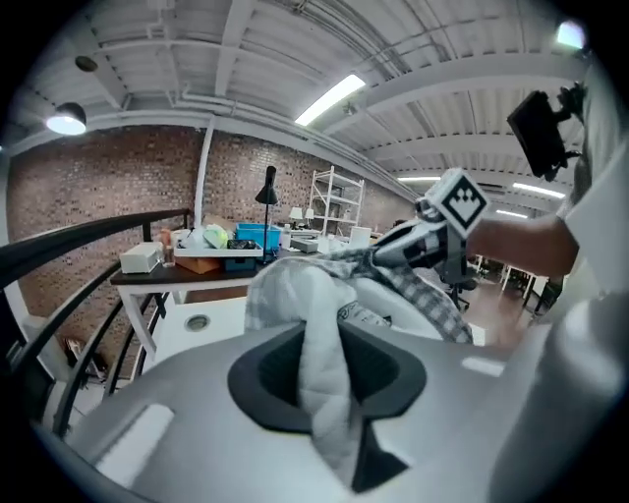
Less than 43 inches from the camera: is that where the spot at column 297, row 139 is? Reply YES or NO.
NO
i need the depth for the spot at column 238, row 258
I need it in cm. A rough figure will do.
62 centimetres
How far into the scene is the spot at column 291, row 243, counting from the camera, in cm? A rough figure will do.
118 centimetres
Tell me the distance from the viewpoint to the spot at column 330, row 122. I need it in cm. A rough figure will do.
218 centimetres
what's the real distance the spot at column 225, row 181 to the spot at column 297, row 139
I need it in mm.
1661 millimetres
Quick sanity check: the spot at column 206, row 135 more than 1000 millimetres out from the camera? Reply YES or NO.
YES
